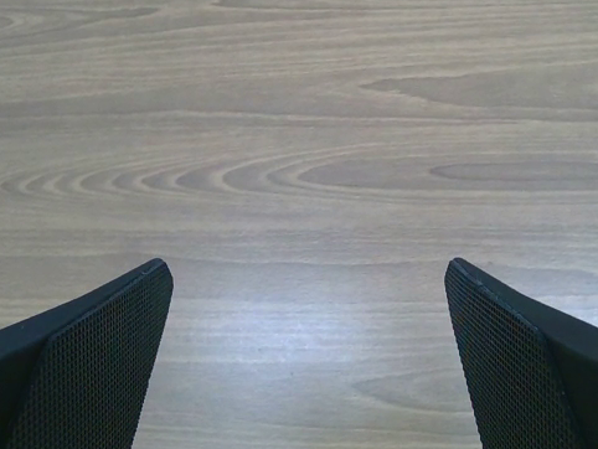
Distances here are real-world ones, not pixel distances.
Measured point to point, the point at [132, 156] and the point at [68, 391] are 31.2 centimeters apart.
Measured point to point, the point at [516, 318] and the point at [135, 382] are 9.3 centimeters apart.
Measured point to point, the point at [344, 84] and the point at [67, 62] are 24.1 centimeters apart.
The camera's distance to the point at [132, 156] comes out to 38.3 centimeters.
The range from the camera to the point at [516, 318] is 9.6 centimeters.
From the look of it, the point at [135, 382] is 12.7 centimeters from the camera.
